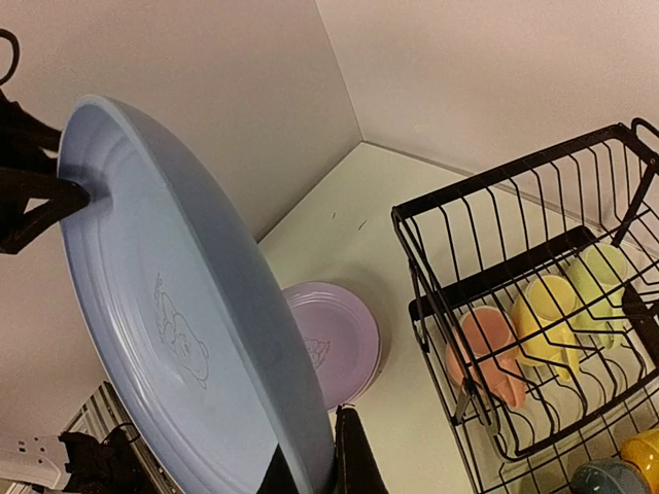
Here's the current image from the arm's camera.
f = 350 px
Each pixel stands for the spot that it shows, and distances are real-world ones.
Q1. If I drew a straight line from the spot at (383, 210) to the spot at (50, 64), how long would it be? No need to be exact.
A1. 57 cm or so.

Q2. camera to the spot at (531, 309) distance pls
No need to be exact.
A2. About 31 cm from the camera.

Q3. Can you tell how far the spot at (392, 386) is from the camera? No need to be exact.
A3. I'd estimate 43 cm.

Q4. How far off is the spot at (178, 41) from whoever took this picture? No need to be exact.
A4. I'd say 42 cm.

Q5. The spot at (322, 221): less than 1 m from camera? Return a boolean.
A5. True

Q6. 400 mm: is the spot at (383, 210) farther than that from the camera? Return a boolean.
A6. True

